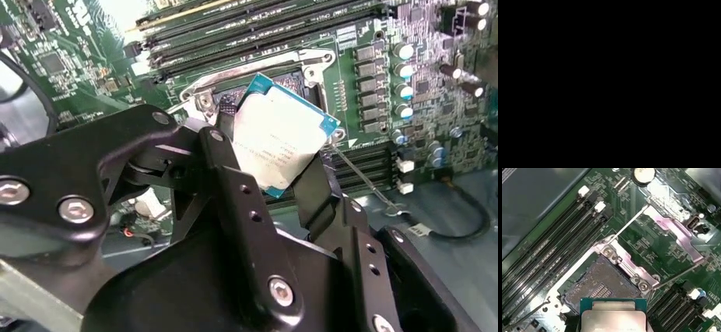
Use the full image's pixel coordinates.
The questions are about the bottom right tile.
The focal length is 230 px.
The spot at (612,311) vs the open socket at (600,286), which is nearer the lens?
spot at (612,311)
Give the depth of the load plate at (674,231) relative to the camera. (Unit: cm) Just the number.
22
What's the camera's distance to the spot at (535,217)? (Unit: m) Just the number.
0.20
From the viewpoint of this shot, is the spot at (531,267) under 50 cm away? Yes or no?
yes
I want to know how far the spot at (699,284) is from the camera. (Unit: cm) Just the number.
23
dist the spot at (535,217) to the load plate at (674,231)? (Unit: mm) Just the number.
131
